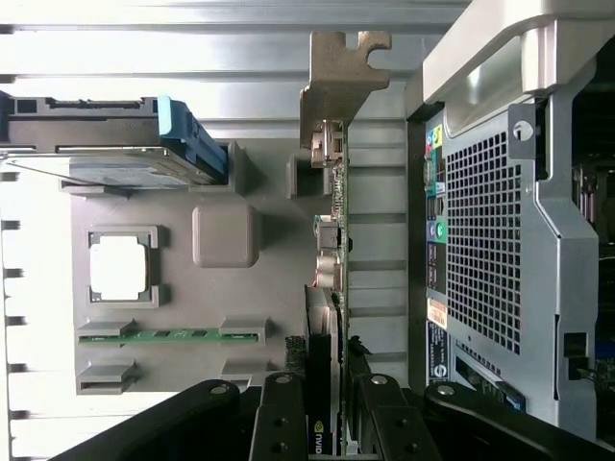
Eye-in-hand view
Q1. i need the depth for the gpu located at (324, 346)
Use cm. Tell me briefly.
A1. Looking through the camera, the gpu located at (324, 346) is about 13.0 cm away.

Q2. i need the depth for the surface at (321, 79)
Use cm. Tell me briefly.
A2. Looking through the camera, the surface at (321, 79) is about 10.8 cm away.

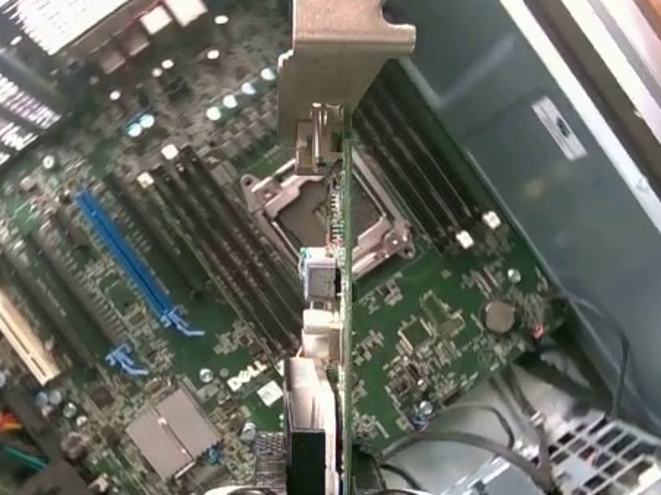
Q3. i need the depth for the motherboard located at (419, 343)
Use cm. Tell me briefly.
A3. Looking through the camera, the motherboard located at (419, 343) is about 36.9 cm away.

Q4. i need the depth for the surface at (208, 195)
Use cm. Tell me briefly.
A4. Looking through the camera, the surface at (208, 195) is about 35.6 cm away.

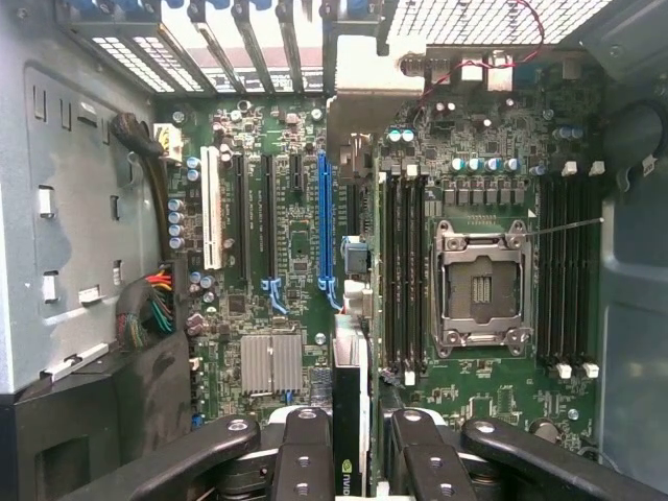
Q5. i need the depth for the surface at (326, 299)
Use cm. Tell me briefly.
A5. Looking through the camera, the surface at (326, 299) is about 30.6 cm away.

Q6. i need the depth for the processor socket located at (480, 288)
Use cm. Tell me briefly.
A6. Looking through the camera, the processor socket located at (480, 288) is about 30.7 cm away.

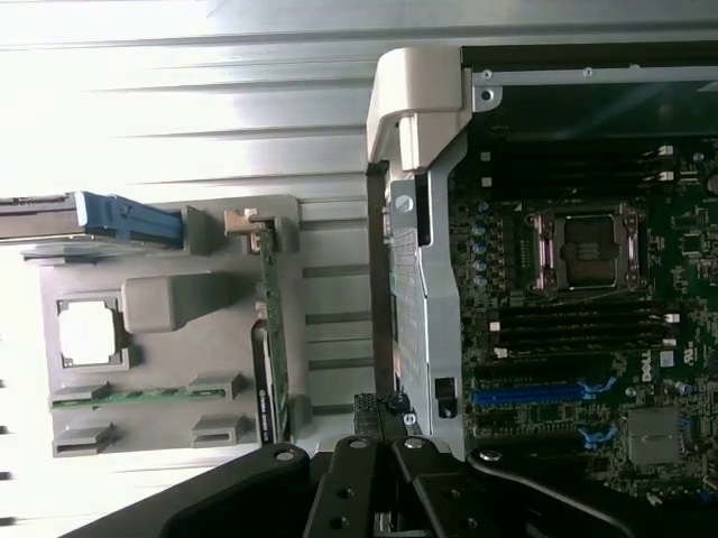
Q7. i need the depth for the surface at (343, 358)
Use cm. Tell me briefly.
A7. Looking through the camera, the surface at (343, 358) is about 37.9 cm away.

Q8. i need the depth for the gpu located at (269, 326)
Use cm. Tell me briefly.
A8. Looking through the camera, the gpu located at (269, 326) is about 29.6 cm away.

